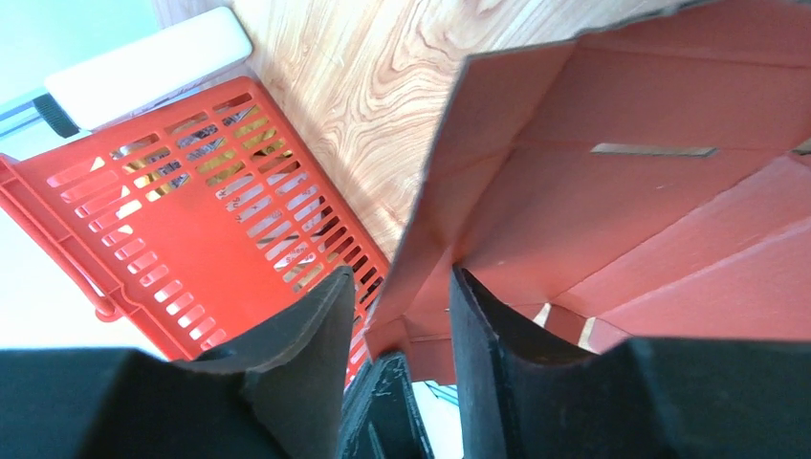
If this image were projected onto a see-through screen, is the basket located at 184,209 on the left or right for viewers behind the screen?
Answer: right
Counting pixel columns from the left edge, does the basket located at 184,209 come after the middle column?
Answer: no
